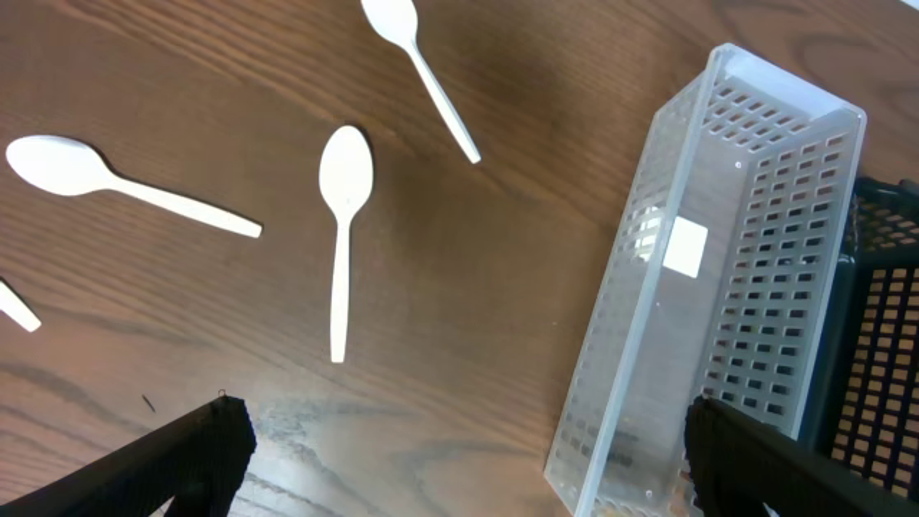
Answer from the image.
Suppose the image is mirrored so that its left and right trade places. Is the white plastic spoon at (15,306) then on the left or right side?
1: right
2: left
1
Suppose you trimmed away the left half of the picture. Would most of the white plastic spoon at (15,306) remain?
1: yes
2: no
2
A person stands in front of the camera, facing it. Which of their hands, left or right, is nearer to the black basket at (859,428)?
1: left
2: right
1
